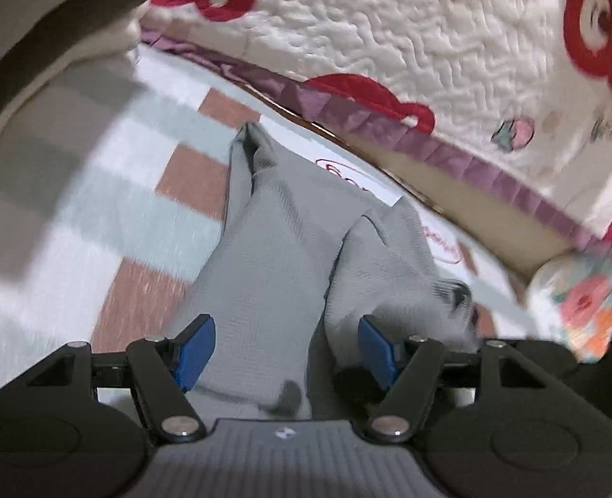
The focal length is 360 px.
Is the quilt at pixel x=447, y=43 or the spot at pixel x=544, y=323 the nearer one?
The quilt at pixel x=447, y=43.
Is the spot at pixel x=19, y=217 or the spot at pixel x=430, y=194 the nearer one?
The spot at pixel x=19, y=217.
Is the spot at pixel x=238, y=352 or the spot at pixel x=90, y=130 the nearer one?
The spot at pixel x=238, y=352.
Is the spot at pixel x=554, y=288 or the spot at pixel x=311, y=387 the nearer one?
The spot at pixel x=311, y=387.
